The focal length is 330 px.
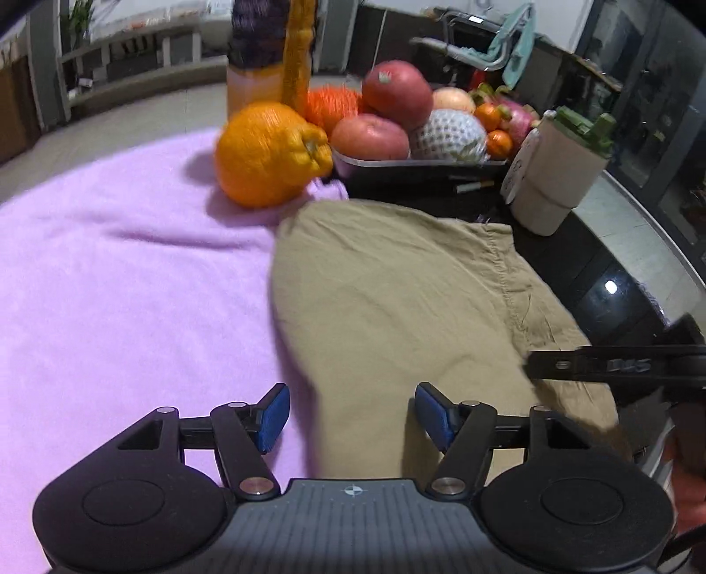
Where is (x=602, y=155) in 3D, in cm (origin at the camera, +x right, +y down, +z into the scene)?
(26.0, -16.3, 24.0)

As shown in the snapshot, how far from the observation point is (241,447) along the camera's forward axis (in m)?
0.075

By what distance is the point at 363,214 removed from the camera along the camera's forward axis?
0.750ft

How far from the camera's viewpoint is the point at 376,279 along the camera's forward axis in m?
0.199

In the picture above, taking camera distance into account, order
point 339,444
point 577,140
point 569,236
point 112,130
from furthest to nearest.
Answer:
point 112,130
point 569,236
point 577,140
point 339,444

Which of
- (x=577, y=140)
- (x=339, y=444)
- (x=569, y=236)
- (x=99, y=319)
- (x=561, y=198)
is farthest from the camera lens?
(x=569, y=236)

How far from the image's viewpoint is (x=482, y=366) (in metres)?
0.180

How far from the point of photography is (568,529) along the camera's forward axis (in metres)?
0.041

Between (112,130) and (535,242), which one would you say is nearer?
(535,242)

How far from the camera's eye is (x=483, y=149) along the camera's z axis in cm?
33.3

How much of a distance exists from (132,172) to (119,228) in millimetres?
110

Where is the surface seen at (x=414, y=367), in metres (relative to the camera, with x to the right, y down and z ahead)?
(0.032, 0.030, 0.172)

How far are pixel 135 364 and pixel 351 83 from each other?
215.8 cm

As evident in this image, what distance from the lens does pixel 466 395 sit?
167mm

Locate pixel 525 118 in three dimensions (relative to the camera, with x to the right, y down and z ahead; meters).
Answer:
(0.239, -0.269, 0.354)

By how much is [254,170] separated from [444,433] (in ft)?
0.732

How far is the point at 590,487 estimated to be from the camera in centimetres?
4.9

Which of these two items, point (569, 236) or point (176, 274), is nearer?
point (176, 274)

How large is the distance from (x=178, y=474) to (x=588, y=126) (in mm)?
399

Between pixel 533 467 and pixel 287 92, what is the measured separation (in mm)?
339

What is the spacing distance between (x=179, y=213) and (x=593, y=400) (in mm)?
370

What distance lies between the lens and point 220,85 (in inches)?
59.18

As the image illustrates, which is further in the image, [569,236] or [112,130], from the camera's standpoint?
[112,130]
